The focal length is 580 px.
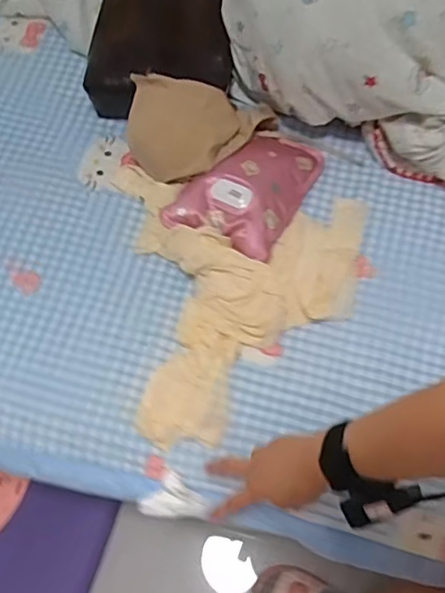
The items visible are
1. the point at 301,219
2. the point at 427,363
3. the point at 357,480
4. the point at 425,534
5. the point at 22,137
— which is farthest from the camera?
the point at 22,137

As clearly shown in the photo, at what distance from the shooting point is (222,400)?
2.565 ft

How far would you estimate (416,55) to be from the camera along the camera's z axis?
771mm

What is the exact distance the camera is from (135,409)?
760 mm

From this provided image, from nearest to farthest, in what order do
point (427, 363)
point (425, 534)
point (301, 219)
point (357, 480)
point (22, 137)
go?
1. point (357, 480)
2. point (425, 534)
3. point (427, 363)
4. point (301, 219)
5. point (22, 137)

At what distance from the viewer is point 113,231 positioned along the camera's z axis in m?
0.882

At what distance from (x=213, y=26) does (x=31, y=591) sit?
3.318 ft

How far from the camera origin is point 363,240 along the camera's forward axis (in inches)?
33.53

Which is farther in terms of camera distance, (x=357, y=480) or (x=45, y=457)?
(x=45, y=457)

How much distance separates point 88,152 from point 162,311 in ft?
1.040

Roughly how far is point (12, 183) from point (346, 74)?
1.764ft

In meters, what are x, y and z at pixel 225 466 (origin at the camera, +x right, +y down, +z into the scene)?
(0.004, 0.191, 0.642)

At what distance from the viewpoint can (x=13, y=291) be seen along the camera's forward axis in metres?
0.851

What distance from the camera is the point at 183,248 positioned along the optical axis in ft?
2.640

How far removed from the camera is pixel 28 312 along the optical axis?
0.837 m

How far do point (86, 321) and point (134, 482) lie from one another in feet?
0.764

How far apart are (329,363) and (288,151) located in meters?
0.337

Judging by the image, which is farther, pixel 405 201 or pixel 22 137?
pixel 22 137

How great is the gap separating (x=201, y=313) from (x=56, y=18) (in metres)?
0.618

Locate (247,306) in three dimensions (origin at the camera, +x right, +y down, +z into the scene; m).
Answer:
(0.035, 0.014, 0.777)

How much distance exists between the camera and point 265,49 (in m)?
0.855

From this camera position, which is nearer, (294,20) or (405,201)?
(294,20)

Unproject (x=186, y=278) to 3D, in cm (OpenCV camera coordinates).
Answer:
(-5.1, -2.6, 83.5)
